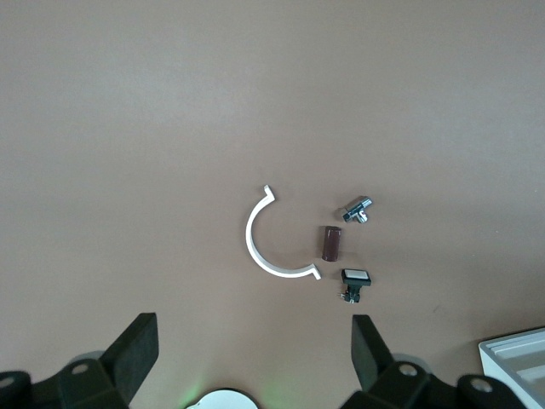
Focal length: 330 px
Is the spot at pixel (x=180, y=73) set back farther from the camera than the spot at pixel (x=126, y=295)?
=> no
Length of the straight line joining the spot at pixel (x=359, y=128) and the spot at pixel (x=495, y=183)? Round it. Say it as you would aloud.
=> twenty-seven centimetres
Depth estimate for the spot at pixel (x=359, y=128), please. Round it. Say it as you would aloud.
=> fifty-eight centimetres
What's the camera's distance to the spot at pixel (x=293, y=212)? Round it. Say it as you would aloud.
=> sixty-two centimetres
i need the depth for the spot at pixel (x=346, y=32)
Round it. Say it as you would aloud.
=> fifty-five centimetres
